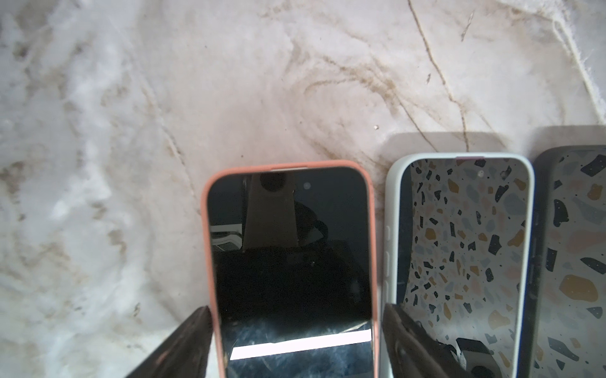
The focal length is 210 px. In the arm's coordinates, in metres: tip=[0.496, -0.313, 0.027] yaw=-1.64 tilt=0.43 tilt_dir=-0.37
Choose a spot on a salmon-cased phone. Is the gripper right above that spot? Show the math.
Salmon-cased phone: at (289, 248)
Spot straight below the gripper: (297, 321)
Gap right in the picture ≈ -0.003 m
Gap up in the picture ≈ 0.030 m
Picture right, in the arm's axes = (cos(yaw), sin(yaw)) = (cos(-1.64), sin(-1.64)) = (-0.069, -0.998)
Picture up, in the arm's axes = (-sin(yaw), cos(yaw)) = (0.998, -0.069)
Move = gap right × picture right + gap up × picture up = -0.003 × (-0.069, -0.998) + 0.030 × (0.998, -0.069) = (0.030, 0.001) m
Target = tip + move = (0.496, -0.313) + (0.030, 0.001) = (0.526, -0.312) m
Distance to move = √(0.030² + 0.001²) = 0.030 m
Lined up (within 0.02 m)? 0.030 ≥ 0.02, so no
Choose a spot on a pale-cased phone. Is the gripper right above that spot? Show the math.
Pale-cased phone: at (459, 262)
Spot straight below the gripper: (297, 321)
Gap right in the picture ≈ 0.082 m
Gap up in the picture ≈ 0.020 m
Picture right, in the arm's axes = (cos(yaw), sin(yaw)) = (cos(-1.64), sin(-1.64)) = (-0.069, -0.998)
Picture up, in the arm's axes = (-sin(yaw), cos(yaw)) = (0.998, -0.069)
Move = gap right × picture right + gap up × picture up = 0.082 × (-0.069, -0.998) + 0.020 × (0.998, -0.069) = (0.014, -0.083) m
Target = tip + move = (0.496, -0.313) + (0.014, -0.083) = (0.510, -0.396) m
Distance to move = √(0.014² + (-0.083)²) = 0.084 m
Lined up (within 0.02 m)? 0.084 ≥ 0.02, so no
